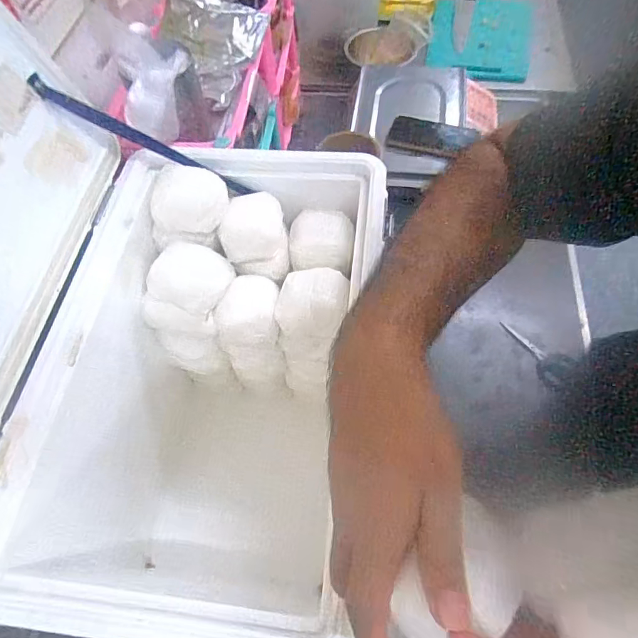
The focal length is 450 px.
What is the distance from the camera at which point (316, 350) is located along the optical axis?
0.536m

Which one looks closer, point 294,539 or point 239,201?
point 239,201

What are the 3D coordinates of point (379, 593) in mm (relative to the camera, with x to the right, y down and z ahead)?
(38, 173, 285)

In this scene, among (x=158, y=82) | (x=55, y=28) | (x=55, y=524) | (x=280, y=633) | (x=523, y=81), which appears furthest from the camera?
(x=523, y=81)

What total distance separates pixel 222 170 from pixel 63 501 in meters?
0.410

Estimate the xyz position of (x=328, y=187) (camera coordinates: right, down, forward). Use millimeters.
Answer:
(11, -160, 548)

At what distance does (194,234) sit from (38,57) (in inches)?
9.06

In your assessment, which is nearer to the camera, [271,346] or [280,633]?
[280,633]

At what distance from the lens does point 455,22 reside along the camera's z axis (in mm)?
1070

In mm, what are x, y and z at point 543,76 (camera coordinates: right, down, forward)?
(538, -580, 1083)

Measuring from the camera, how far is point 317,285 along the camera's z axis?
1.674 feet

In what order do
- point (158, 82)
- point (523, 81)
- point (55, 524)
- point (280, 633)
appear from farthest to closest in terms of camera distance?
1. point (523, 81)
2. point (158, 82)
3. point (55, 524)
4. point (280, 633)

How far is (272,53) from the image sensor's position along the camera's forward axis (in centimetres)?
83.8

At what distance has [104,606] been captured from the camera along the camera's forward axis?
0.328 meters

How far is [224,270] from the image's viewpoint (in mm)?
545

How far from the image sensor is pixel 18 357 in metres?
0.423

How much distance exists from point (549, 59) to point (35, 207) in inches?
46.04

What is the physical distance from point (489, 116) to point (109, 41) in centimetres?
79.8

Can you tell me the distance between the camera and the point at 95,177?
0.518 metres

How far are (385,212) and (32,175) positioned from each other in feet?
1.195

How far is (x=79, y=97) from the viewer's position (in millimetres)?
505

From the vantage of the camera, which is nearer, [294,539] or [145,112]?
[145,112]

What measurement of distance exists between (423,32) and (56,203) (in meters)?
0.903
